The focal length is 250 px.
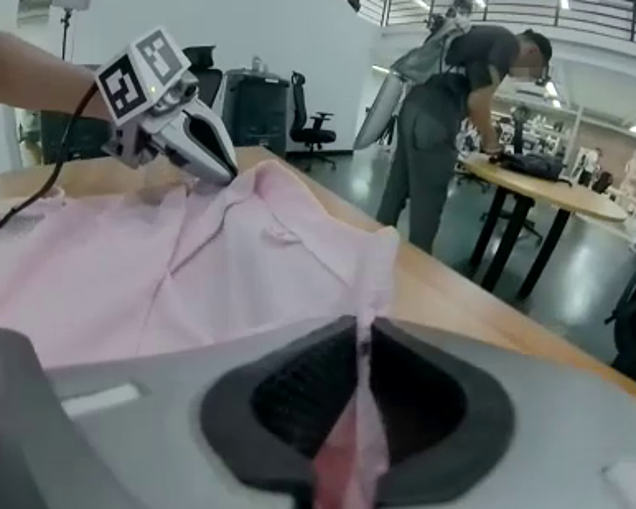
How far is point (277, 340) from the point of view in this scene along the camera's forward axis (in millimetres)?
98

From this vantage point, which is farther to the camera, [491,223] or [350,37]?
[350,37]

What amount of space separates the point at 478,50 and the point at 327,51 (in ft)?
9.486

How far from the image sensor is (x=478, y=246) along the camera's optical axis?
1.517 meters

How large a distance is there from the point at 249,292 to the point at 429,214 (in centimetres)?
112.8

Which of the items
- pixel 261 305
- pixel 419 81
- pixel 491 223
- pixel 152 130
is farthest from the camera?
pixel 491 223

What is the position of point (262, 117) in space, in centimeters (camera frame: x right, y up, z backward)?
(-56.0, 124.7, -210.5)

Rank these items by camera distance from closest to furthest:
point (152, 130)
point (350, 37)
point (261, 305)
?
point (261, 305) → point (152, 130) → point (350, 37)

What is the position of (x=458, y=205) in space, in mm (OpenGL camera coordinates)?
(1673, 541, -2615)

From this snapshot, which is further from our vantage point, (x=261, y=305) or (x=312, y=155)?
(x=312, y=155)

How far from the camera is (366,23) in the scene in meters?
2.732

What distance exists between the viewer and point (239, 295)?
7.67 inches

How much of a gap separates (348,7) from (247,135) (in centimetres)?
259.8

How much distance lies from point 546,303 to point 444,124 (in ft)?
4.601

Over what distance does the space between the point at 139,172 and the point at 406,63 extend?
3.503 ft

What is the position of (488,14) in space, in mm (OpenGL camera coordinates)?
(3005, 4298, -2470)

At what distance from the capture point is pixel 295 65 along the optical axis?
258.2 cm

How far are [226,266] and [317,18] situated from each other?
12.054ft

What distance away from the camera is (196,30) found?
1808 mm

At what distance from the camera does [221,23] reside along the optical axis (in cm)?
187.8

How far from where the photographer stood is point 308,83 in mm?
2818

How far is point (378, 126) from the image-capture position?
1004 millimetres
